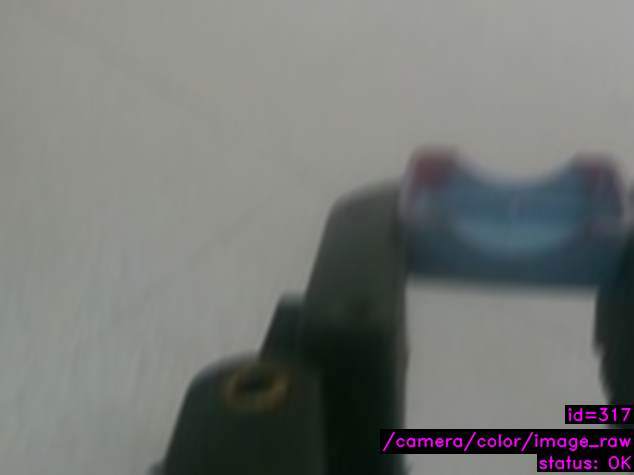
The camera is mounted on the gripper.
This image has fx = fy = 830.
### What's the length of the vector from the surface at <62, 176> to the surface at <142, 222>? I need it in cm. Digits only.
2.3

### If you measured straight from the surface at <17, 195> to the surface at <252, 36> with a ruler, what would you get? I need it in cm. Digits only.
8.1

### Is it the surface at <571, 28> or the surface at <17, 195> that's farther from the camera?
surface at <571, 28>

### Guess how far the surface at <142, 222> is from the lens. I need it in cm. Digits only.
18.7

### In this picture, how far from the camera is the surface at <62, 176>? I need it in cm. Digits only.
19.4

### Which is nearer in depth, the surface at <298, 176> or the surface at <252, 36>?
surface at <298, 176>

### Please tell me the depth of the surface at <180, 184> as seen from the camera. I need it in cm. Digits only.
19.6

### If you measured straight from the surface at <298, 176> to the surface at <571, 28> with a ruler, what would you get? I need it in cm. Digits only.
11.3

